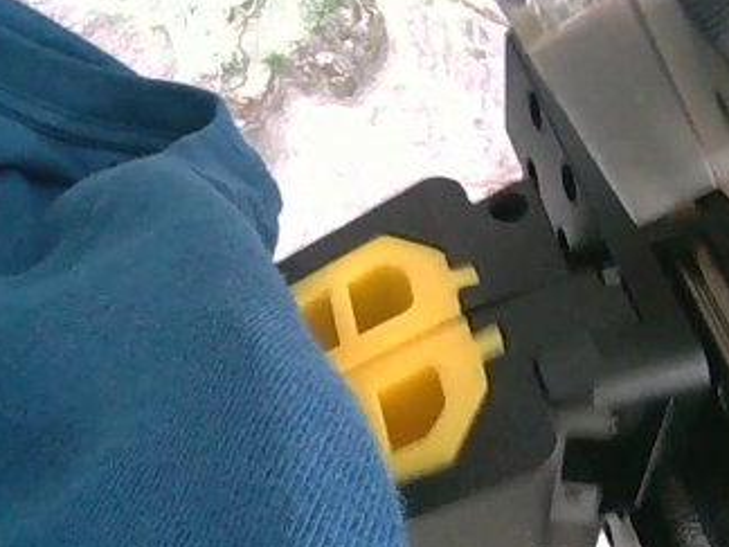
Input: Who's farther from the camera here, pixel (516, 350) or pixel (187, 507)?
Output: pixel (516, 350)
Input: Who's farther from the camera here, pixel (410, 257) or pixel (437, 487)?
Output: pixel (410, 257)
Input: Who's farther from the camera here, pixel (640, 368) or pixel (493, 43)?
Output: pixel (493, 43)
